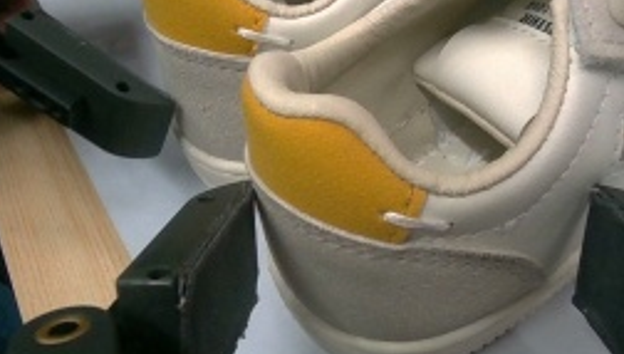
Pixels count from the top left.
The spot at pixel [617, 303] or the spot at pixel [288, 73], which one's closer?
The spot at pixel [617, 303] is nearer the lens.
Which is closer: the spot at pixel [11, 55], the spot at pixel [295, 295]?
Looks like the spot at pixel [295, 295].
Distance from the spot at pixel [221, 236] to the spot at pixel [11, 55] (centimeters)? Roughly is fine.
9 cm
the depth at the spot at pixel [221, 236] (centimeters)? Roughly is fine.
8 cm.
